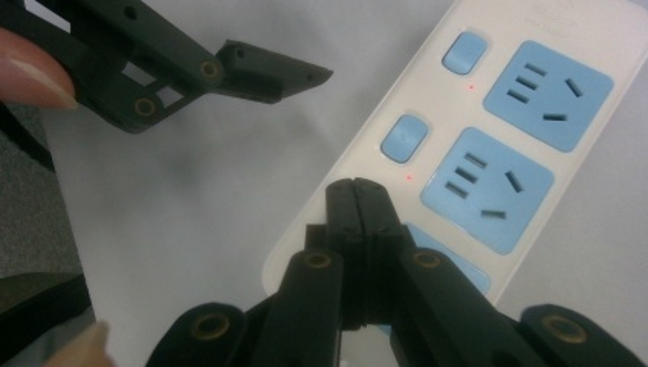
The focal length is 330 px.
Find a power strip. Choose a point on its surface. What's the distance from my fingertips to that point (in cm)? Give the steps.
Where the fingertips would meet: at (349, 202), depth ≈ 11.2 cm
Power strip: at (473, 141), depth ≈ 11.7 cm
Ahead = object depth − fingertip depth = 11.7 − 11.2 = 0.5 cm
Right of the fingertips ≈ 4.4 cm
Down from the fingertips ≈ -2.1 cm
Total distance = √(ahead² + right² + down²) = √(0.5² + 4.4² + (-2.1)²) = 4.9 cm
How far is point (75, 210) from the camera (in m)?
0.160
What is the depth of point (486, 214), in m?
0.111
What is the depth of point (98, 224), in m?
0.157
